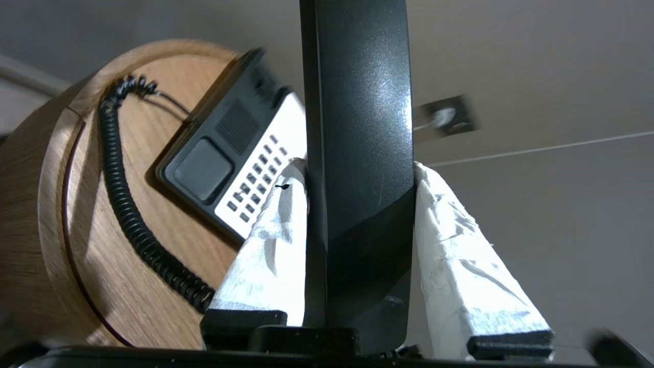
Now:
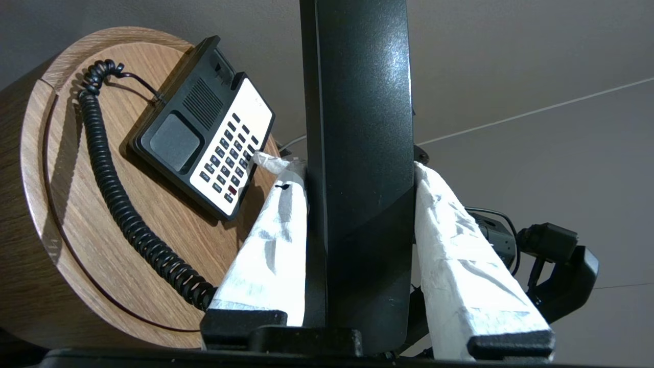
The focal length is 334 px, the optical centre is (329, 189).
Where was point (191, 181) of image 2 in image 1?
[216, 211]
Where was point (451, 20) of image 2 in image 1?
[539, 31]
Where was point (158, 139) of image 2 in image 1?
[185, 167]
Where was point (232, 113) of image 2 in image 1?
[269, 135]
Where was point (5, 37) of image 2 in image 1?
[70, 37]
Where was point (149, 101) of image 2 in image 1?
[183, 121]
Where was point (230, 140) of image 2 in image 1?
[264, 164]
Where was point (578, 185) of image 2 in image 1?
out of view
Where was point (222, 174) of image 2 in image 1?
[251, 202]
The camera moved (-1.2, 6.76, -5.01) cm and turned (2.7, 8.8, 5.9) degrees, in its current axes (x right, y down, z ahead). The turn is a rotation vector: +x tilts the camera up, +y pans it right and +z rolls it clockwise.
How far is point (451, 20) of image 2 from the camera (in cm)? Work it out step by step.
Match in image 1: (539, 31)
Lens distortion: small
With the camera's turn undone = (539, 31) rotated by (-2.7, -8.8, -5.9) degrees = (455, 44)
Parallax in y = 44 - 20 = 24 px
Pixels from centre = 44 - 189 = -145 px
Depth = (focal length · move down - pixels from centre · move ahead) / parallax = (334 · 6.76 - (-145) · (-5.01)) / 24 = (2257.84 - 726.45) / 24 = 1531.39 / 24 = 63.8 cm
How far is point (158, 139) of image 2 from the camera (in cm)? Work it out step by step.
Match in image 1: (185, 167)
Lens distortion: small
With the camera's turn undone = (185, 167) rotated by (-2.7, -8.8, -5.9) degrees = (119, 201)
Parallax in y = 201 - 139 = 62 px
Pixels from centre = 201 - 189 = 12 px
Depth = (focal length · move down - pixels from centre · move ahead) / parallax = (334 · 6.76 - 12 · (-5.01)) / 62 = (2257.84 - (-60.12)) / 62 = 2317.96 / 62 = 37.4 cm
